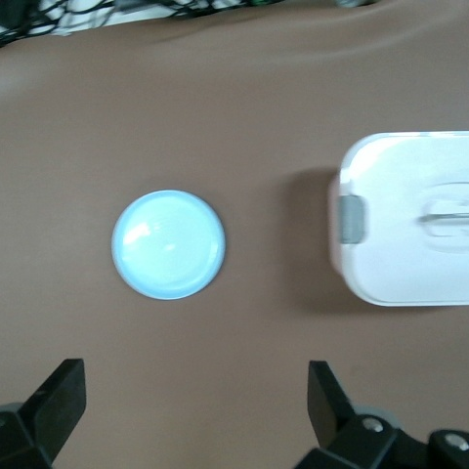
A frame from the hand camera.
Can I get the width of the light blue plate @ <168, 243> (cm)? Probably around 19.2 cm.
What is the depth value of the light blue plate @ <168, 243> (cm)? Depth: 65.8 cm.
